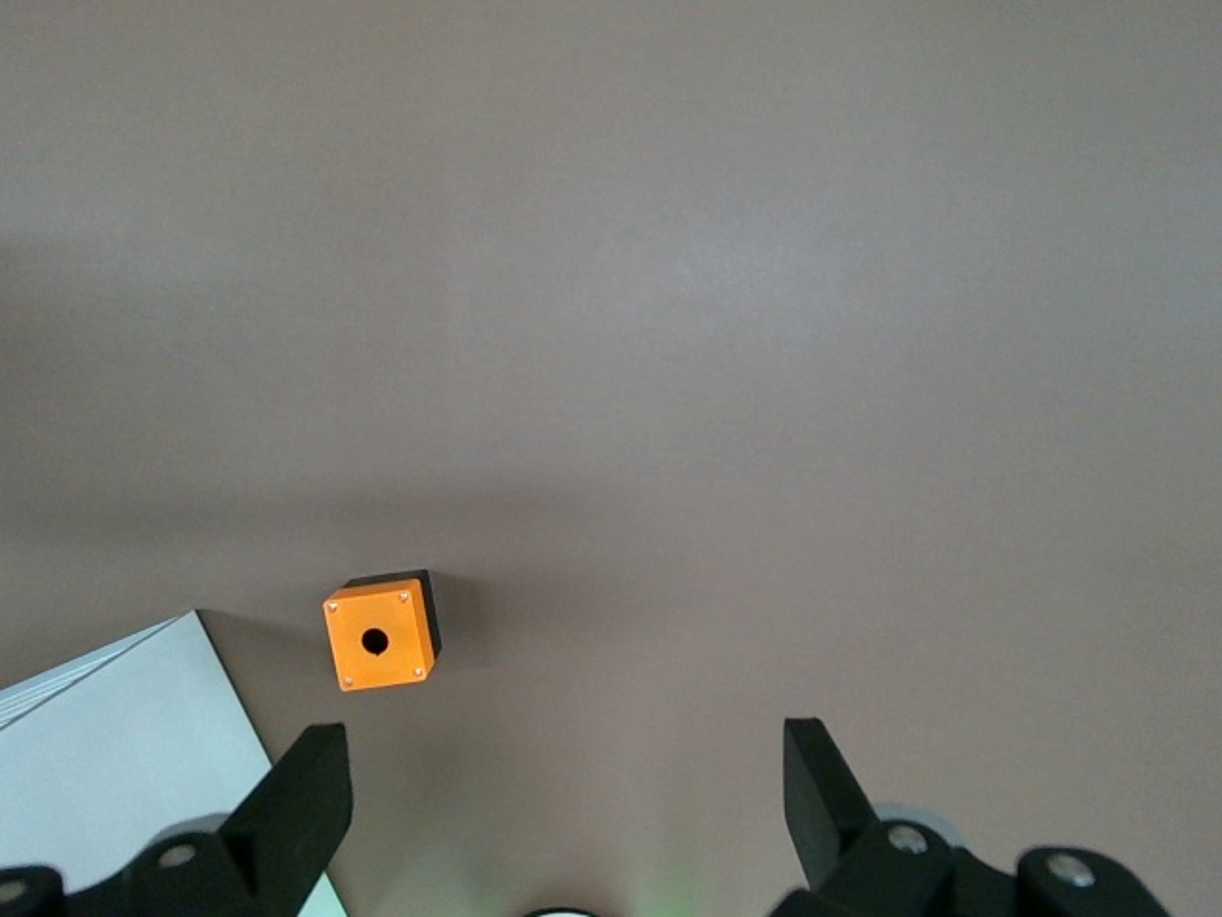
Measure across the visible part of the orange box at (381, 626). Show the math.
True span: about 8.9 cm
Edge pixels: (374, 578), (391, 685)
Apparent span = sqrt((391 - 374)^2 + (685 - 578)^2) = 108 px
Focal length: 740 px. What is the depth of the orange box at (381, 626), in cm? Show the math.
Depth = focal length * true span / apparent span = 740 * 8.9 / 108 = 61.0 cm
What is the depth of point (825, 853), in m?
0.121
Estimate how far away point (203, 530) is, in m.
0.643
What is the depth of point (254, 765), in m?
0.636
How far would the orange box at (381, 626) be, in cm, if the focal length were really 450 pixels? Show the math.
Depth = focal length * true span / apparent span = 450 * 8.9 / 108 = 37.1 cm
